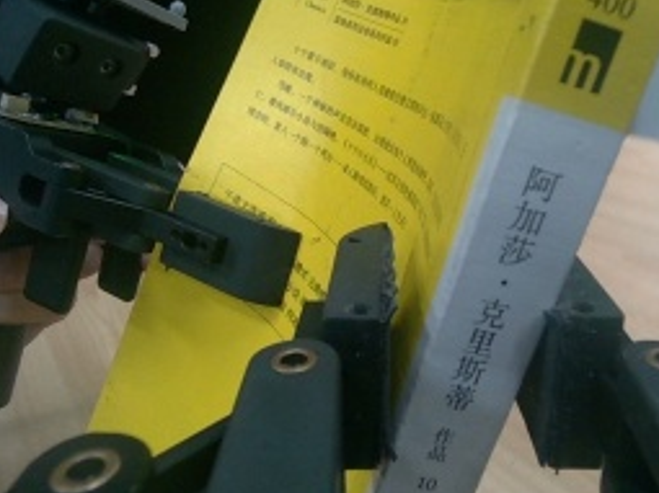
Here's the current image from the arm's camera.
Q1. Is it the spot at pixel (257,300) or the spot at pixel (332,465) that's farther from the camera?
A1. The spot at pixel (257,300).

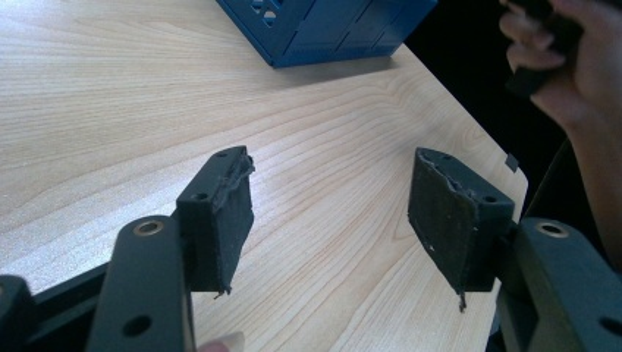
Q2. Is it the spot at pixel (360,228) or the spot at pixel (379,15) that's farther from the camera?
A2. The spot at pixel (379,15).

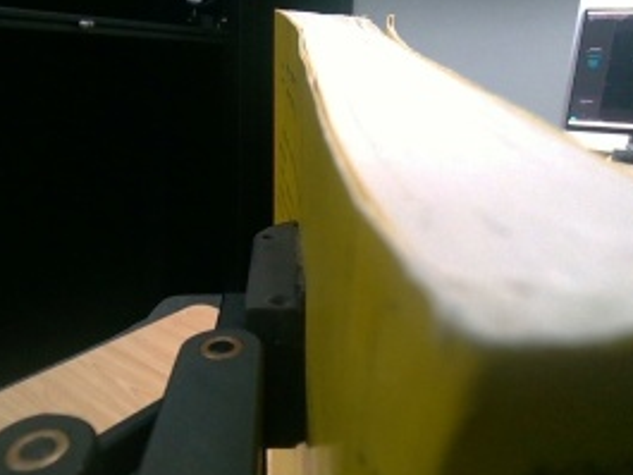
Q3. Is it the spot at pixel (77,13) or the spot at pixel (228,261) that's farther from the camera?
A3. The spot at pixel (228,261).

